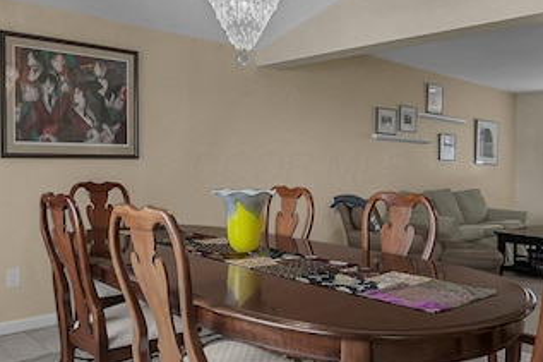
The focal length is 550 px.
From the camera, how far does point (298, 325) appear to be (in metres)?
1.40

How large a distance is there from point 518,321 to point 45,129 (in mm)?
3174

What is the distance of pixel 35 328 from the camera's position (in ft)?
12.3

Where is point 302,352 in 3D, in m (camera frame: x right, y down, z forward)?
(0.08, 0.44, 1.43)

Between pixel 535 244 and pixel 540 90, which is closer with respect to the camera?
pixel 535 244

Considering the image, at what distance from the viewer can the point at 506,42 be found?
501 centimetres

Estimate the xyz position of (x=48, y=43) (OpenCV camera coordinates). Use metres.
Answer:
(-1.46, -0.91, 3.67)

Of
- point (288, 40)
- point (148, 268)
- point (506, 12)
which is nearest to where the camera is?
point (148, 268)

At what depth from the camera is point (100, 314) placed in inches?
84.4

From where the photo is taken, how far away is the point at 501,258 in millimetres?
5021

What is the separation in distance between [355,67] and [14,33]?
3262mm

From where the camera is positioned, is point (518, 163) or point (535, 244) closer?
point (535, 244)

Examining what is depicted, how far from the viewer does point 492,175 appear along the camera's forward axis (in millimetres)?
7836

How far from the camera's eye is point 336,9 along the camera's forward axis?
3914 millimetres

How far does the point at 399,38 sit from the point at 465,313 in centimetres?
239

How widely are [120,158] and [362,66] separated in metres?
2.84

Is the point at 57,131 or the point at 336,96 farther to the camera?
the point at 336,96

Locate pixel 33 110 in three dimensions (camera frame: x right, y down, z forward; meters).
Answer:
(-1.54, -0.46, 3.63)

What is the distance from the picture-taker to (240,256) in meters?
2.34

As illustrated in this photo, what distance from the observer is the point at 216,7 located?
7.64ft

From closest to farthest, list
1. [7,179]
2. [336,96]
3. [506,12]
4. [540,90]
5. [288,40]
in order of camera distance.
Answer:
[506,12], [7,179], [288,40], [336,96], [540,90]

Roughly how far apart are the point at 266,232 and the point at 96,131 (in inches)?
64.4

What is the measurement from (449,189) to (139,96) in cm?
402
